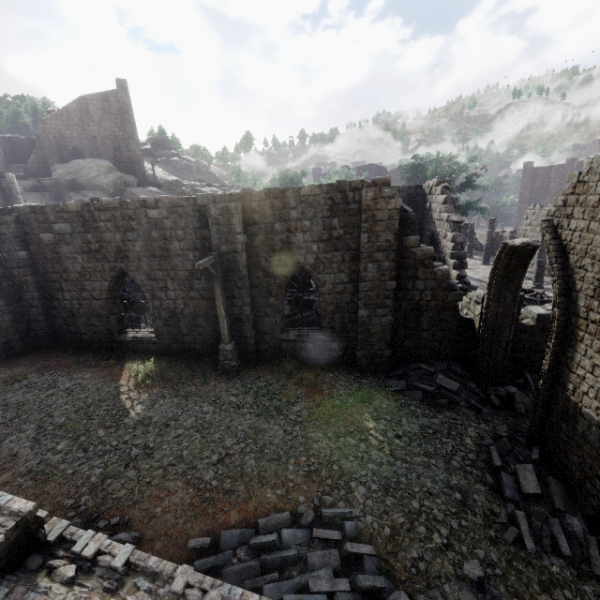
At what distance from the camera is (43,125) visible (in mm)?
35875

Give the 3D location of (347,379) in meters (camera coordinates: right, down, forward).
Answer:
(1.86, 3.11, 11.79)

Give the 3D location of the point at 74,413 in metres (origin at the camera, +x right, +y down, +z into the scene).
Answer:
(-7.29, 3.68, 9.70)

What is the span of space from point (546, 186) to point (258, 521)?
58.6 meters

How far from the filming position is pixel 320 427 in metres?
9.25

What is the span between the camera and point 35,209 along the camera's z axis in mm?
12305

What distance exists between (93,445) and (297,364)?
706 centimetres

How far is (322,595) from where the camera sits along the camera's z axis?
16.7 ft

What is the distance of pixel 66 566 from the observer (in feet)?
13.0

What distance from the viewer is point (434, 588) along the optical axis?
5.68 m

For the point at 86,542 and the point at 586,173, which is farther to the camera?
the point at 586,173

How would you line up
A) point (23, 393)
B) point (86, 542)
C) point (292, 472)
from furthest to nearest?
point (23, 393) → point (292, 472) → point (86, 542)

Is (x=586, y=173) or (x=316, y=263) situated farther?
(x=316, y=263)

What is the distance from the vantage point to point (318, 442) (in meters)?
8.66

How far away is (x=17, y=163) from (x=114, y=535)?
5171 centimetres

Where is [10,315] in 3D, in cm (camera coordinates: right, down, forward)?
(-1267, 68, 1314)

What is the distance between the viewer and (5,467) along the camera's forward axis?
25.4 ft

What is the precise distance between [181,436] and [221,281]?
5253 mm

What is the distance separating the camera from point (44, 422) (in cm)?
932

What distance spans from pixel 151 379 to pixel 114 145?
41283mm

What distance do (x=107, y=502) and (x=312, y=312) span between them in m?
11.7

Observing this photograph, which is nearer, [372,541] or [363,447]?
[372,541]

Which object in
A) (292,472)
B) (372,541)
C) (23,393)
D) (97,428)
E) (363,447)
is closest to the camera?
(372,541)
